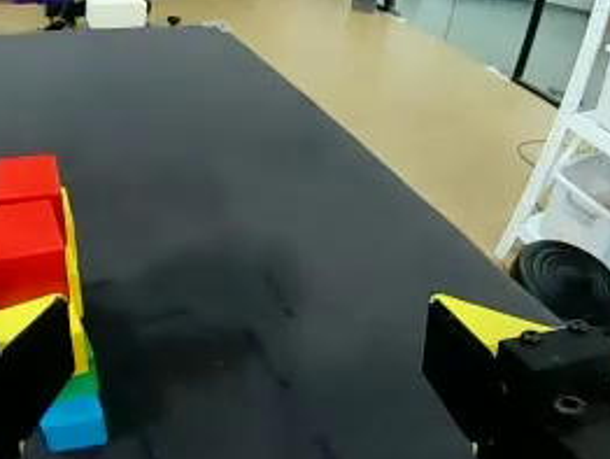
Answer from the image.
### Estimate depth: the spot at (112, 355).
0.260 m

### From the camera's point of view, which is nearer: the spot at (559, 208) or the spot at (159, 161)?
the spot at (159, 161)

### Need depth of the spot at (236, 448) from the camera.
0.235 m

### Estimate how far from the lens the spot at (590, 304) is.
0.974 m

